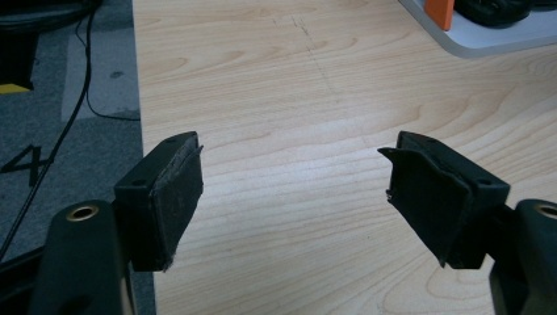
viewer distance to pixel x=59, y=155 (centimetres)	89.8
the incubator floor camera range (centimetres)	No incubator floor in this image.
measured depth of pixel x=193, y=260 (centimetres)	16.1
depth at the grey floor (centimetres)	87.7
